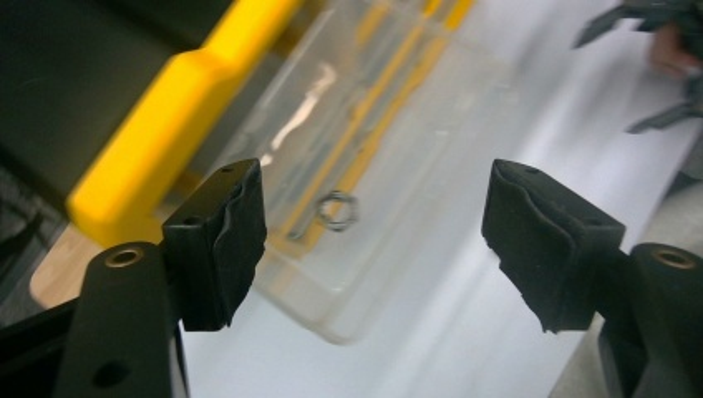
(1) What's the depth of pixel column 82, row 88 in this frame (millimetres)?
Solution: 124
(2) If I'm looking through this camera, how far away is pixel column 436, row 141 (millimetres)?
Solution: 428
(3) Now find how far pixel column 531, row 188 is from pixel column 12, row 199. I need it in millimetres.
Solution: 1791
